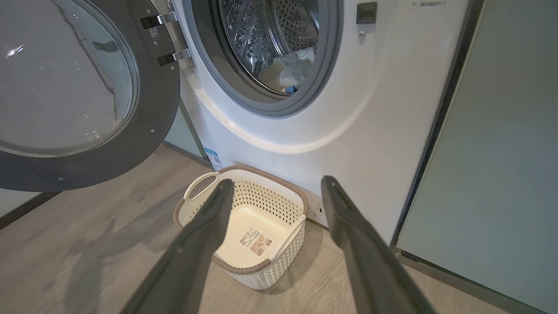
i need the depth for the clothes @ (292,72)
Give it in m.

0.55 meters

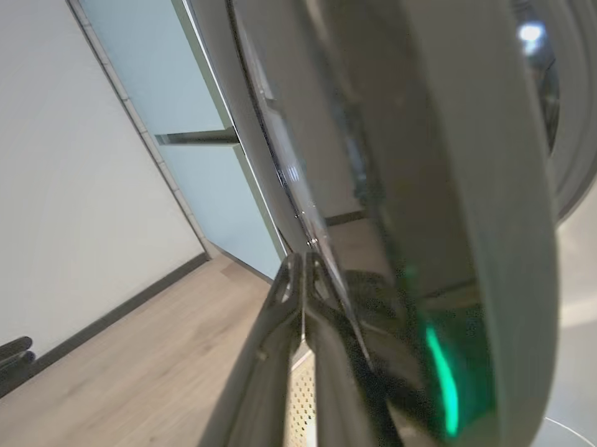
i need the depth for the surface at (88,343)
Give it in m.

1.02 meters

